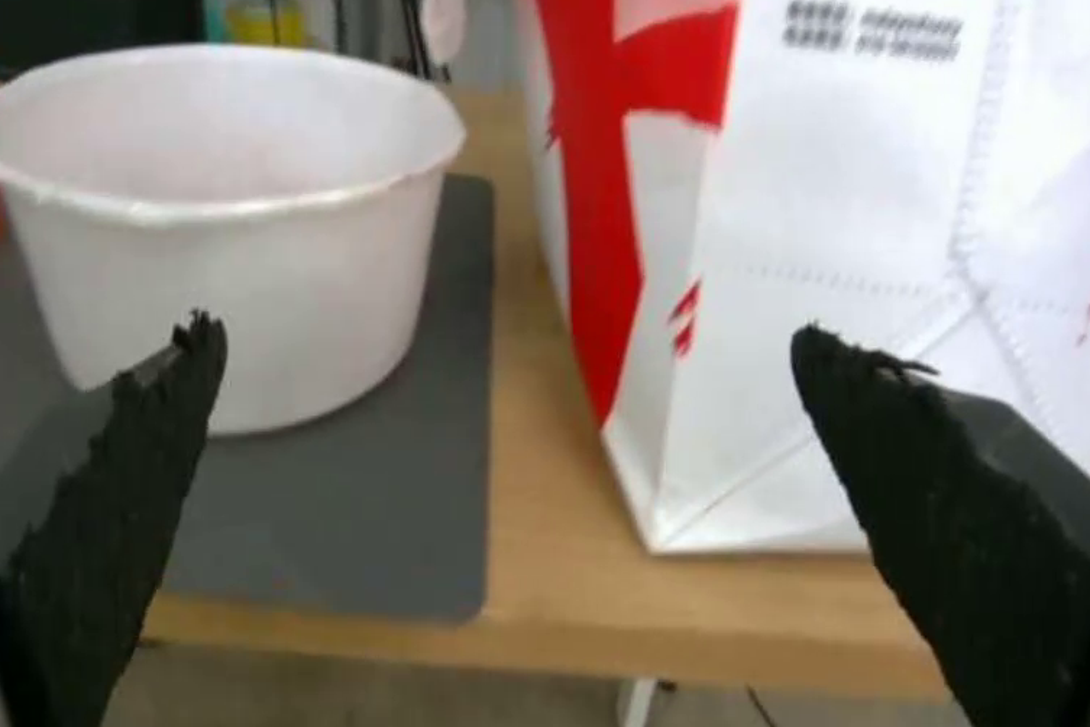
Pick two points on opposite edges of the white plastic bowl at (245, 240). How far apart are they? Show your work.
Actual size: about 17.7 cm
Edges: (15, 229), (429, 249)
Size in pixels = sqrt((429 - 15)^2 + (249 - 229)^2) = 414 px
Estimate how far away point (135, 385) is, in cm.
9.5
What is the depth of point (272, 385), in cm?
31.0
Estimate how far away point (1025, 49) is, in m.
0.228
